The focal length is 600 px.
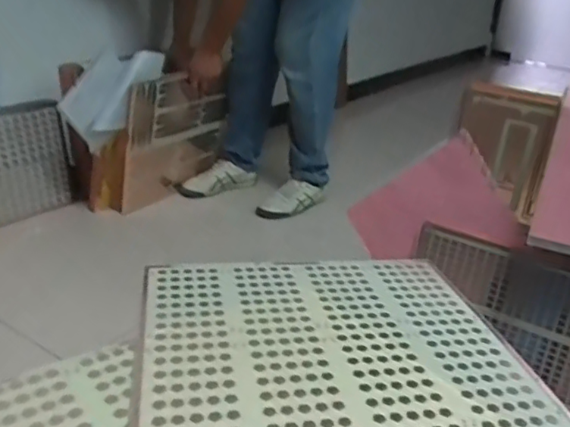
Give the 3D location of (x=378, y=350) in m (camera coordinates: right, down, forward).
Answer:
(0.082, 0.119, 0.520)

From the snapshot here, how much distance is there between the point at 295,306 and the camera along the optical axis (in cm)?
58.3

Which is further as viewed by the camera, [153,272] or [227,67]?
[227,67]

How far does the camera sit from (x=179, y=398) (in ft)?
1.483

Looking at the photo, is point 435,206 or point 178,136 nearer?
point 435,206

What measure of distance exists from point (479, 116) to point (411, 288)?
0.257 m

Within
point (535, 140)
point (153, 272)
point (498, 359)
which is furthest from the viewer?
point (535, 140)

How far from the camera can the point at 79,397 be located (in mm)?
450

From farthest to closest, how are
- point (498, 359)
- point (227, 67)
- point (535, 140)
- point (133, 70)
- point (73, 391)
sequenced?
point (227, 67) > point (133, 70) > point (535, 140) > point (498, 359) > point (73, 391)

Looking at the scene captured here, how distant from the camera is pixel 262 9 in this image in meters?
1.494

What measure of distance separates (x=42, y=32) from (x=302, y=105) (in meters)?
0.694

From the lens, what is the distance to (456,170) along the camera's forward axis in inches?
29.82

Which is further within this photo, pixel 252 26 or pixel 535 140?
pixel 252 26

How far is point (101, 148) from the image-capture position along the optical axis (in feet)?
5.137

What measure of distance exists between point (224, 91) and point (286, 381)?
1381 mm

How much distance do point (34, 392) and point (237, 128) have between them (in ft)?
4.687

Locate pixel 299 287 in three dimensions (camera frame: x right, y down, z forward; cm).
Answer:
(1.5, 7.6, 61.5)

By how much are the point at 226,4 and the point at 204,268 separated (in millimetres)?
1064

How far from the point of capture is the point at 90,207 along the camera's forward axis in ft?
5.584

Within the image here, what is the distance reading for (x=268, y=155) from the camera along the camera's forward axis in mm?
1881

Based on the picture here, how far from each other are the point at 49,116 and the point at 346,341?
130.9 cm

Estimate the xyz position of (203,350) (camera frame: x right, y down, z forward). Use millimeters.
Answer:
(-69, 116, 508)

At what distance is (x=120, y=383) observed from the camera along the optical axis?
466 millimetres
